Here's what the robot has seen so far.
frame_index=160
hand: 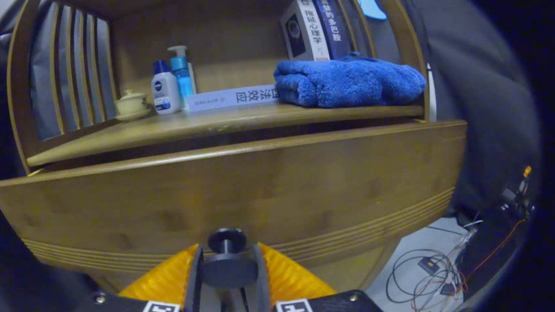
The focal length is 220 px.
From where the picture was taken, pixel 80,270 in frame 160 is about 13 cm away.
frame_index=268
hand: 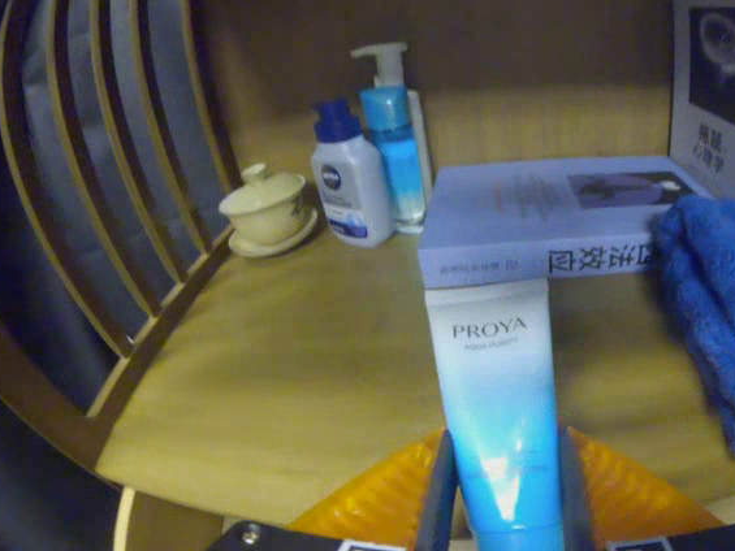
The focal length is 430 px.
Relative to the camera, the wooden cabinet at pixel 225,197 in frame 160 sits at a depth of 14 cm.
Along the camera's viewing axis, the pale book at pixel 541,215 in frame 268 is 29 cm out.
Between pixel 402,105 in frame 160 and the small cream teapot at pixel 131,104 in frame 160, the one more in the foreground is pixel 402,105 in frame 160.
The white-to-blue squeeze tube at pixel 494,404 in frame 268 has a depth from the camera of 12 cm.
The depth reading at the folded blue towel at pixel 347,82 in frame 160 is 21 cm.
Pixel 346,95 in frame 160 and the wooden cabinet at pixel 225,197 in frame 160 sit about 17 cm from each other.
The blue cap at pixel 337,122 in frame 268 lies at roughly 32 cm from the camera.
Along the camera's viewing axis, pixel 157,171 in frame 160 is 12 cm out.
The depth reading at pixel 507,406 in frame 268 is 12 cm.
